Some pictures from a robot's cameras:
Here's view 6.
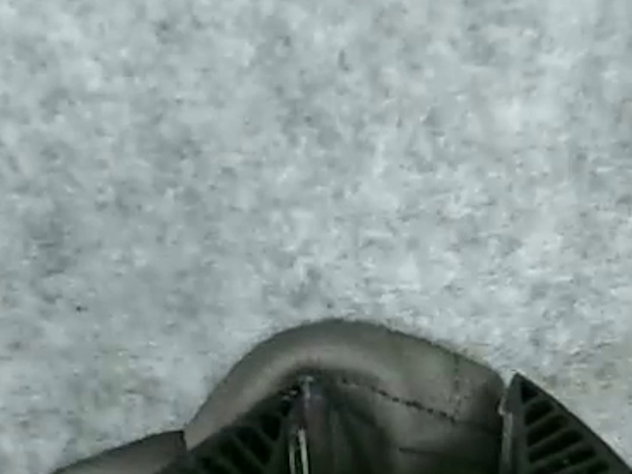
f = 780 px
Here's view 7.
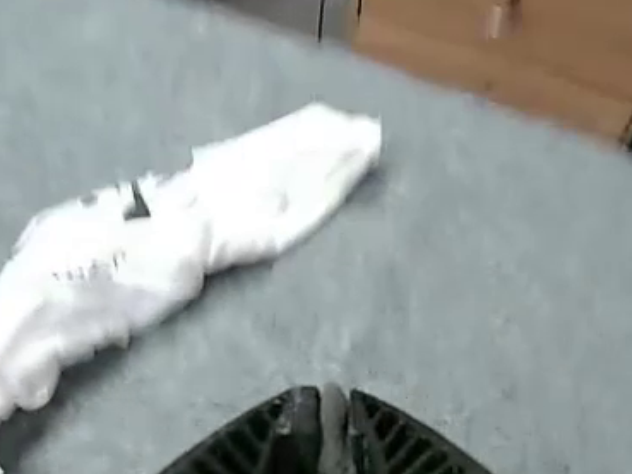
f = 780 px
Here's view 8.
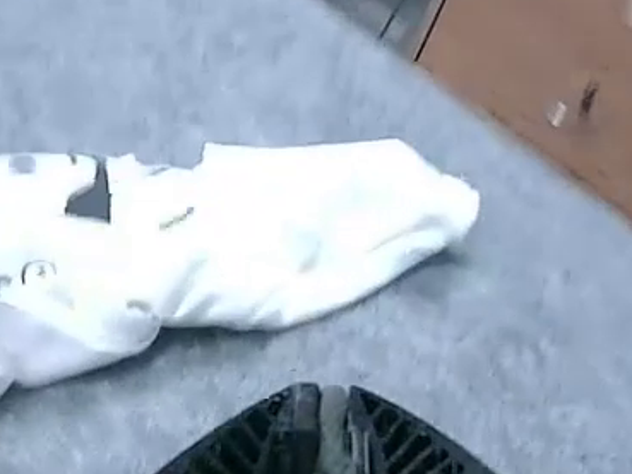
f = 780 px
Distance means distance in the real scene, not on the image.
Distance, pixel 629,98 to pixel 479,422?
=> 78 centimetres.
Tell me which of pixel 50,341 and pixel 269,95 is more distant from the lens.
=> Pixel 269,95.
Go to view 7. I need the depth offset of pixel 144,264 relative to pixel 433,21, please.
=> -70 centimetres.
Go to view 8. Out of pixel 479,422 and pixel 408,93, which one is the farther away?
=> Pixel 408,93.
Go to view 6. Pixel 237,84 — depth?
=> 11 centimetres.
